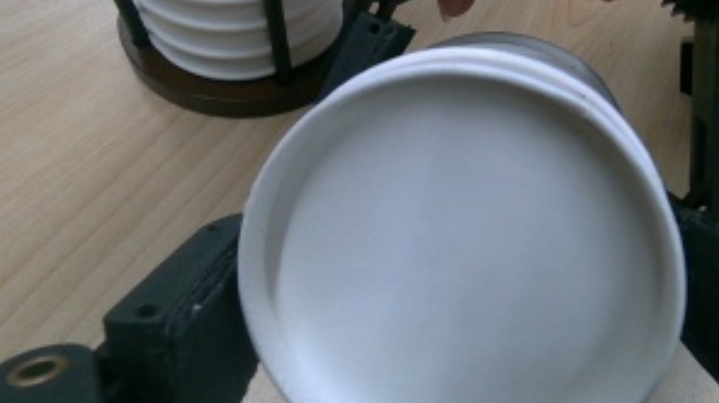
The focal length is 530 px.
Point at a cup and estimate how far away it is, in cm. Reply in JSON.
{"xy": [460, 265], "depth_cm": 7.4}
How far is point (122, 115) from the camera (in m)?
0.22
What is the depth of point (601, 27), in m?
0.29
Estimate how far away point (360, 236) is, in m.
0.07
